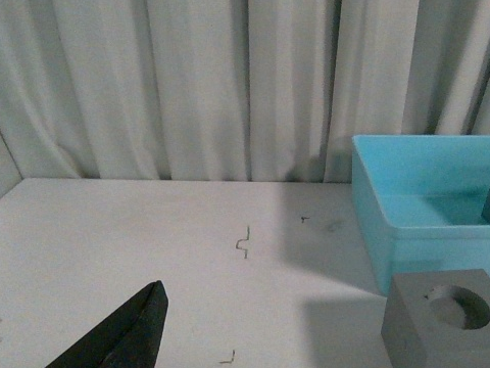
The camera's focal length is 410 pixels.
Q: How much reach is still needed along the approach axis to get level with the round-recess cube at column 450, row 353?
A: approx. 12.5 centimetres
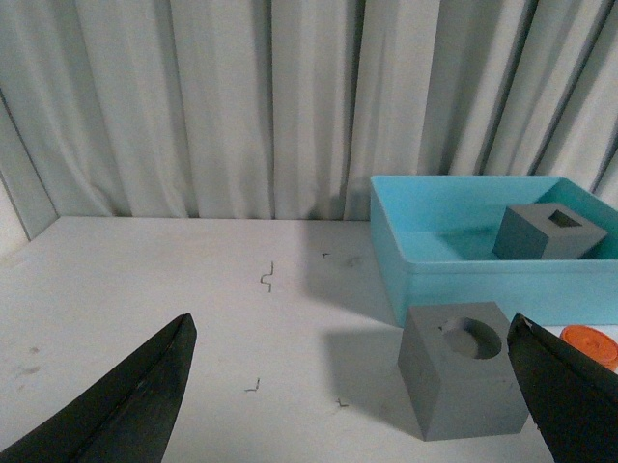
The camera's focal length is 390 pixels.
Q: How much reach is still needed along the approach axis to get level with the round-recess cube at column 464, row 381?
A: approx. 12.5 centimetres
